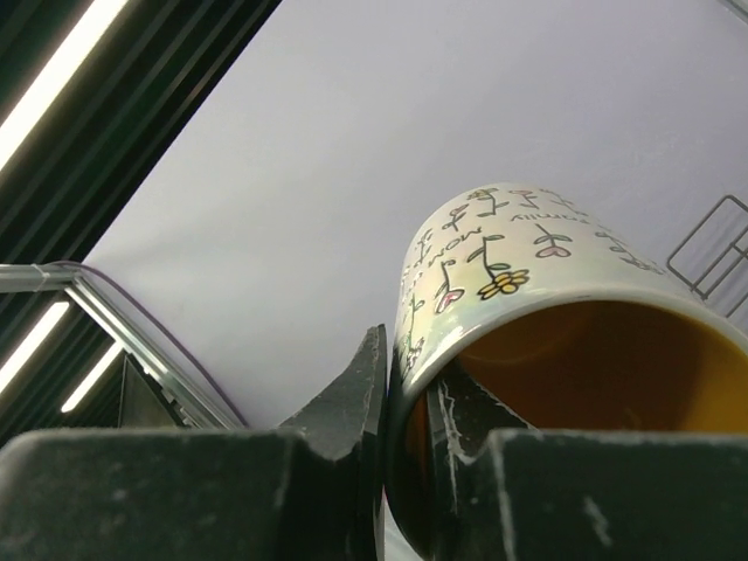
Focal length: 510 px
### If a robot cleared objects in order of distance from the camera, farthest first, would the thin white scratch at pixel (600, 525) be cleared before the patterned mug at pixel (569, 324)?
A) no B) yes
A

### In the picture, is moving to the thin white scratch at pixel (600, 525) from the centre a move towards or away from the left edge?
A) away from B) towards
A

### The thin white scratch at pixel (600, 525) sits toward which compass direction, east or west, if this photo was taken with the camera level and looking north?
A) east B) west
A

